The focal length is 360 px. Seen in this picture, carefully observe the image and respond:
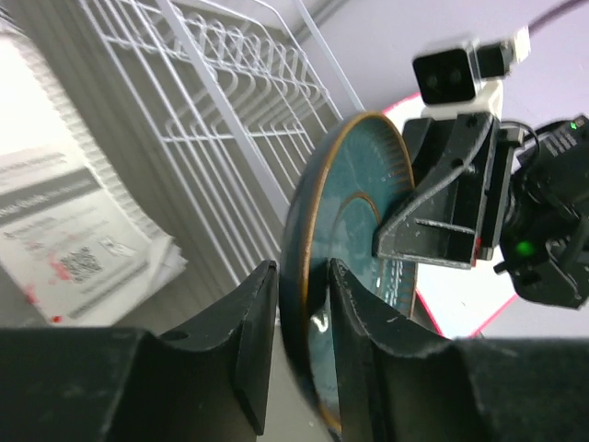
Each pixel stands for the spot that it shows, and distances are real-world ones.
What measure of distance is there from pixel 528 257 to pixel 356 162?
0.223 metres

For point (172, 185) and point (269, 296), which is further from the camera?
point (172, 185)

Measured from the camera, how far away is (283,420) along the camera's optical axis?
31.8 cm

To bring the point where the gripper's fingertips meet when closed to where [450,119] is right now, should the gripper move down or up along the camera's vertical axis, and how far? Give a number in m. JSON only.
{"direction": "up", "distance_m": 0.091}

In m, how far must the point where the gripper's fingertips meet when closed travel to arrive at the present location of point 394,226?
0.068

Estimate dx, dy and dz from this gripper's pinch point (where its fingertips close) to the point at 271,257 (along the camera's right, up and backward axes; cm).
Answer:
(-3.2, -2.0, -24.3)

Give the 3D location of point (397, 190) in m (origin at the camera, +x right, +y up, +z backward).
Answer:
(0.055, 0.018, -0.204)

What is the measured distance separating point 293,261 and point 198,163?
0.890 feet

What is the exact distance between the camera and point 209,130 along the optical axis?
0.406 meters

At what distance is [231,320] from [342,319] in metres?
0.028

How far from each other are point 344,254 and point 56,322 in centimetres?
17.9

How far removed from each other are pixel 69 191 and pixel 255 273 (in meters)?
0.197

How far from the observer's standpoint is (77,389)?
3.1cm

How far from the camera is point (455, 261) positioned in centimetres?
22.3

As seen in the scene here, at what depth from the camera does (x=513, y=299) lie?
0.674m

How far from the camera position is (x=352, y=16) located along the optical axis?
2.410 feet

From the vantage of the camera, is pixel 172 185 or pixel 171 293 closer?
pixel 171 293

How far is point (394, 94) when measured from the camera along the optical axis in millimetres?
751

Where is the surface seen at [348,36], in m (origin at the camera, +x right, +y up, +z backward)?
(0.103, 0.390, -0.752)

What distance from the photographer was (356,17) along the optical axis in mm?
732

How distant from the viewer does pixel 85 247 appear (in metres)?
0.243

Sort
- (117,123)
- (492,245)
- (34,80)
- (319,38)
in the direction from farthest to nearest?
(319,38), (117,123), (34,80), (492,245)

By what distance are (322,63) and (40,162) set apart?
66.4 cm

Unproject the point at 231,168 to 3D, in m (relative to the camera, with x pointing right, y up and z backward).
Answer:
(-0.077, 0.061, -0.410)

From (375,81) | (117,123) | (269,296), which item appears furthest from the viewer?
(375,81)

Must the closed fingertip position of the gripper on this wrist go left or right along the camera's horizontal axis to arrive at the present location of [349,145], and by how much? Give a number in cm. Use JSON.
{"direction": "right", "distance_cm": 2.0}

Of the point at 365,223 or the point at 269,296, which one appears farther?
the point at 365,223
